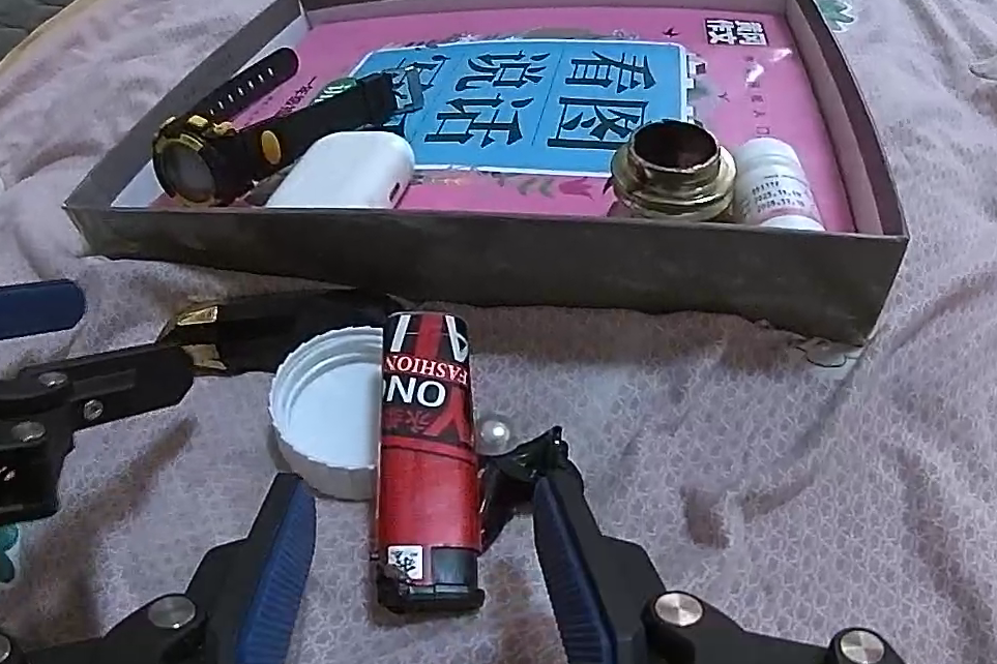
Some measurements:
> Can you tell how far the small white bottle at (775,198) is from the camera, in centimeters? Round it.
It's about 15 cm away.
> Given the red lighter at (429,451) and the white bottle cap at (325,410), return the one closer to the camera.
The nearer one is the red lighter.
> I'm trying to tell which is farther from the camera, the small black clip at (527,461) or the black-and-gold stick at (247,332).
That's the black-and-gold stick.
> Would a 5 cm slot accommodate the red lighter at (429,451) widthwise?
Yes.
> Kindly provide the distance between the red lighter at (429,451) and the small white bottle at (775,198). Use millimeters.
It comes to 113 mm.
